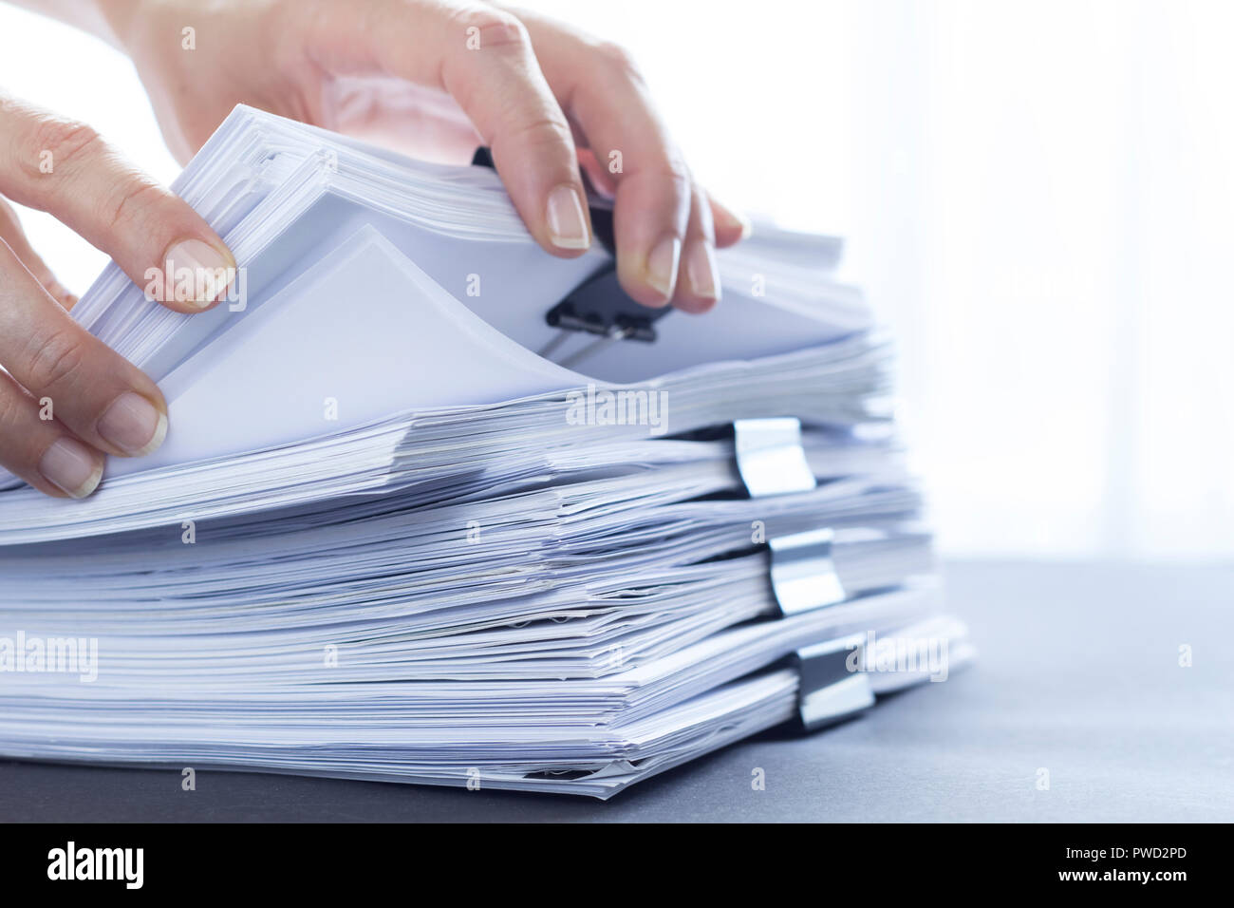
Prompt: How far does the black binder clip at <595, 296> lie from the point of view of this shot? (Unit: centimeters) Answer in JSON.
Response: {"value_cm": 29.4}

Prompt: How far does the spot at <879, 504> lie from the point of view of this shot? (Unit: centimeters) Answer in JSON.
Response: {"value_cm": 32.0}

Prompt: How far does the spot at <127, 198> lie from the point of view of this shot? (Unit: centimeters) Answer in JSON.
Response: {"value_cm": 25.0}

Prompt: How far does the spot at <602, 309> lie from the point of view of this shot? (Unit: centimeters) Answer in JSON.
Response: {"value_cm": 29.6}

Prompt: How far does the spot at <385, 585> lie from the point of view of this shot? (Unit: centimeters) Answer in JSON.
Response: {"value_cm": 24.8}

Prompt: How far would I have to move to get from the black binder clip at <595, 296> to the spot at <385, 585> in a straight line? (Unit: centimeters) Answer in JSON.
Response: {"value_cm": 7.9}

